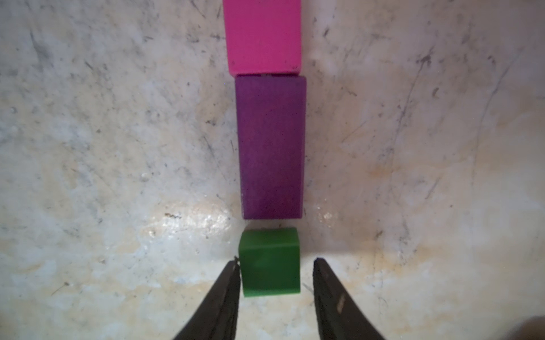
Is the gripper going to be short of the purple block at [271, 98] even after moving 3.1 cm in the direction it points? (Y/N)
N
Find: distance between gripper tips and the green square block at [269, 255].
It measures 1 cm.
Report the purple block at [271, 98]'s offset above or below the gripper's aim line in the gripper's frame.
It's 8 cm up in the gripper's frame.
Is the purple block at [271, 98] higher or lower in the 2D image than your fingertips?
In the 2D image, the purple block at [271, 98] appears higher than the fingertips.
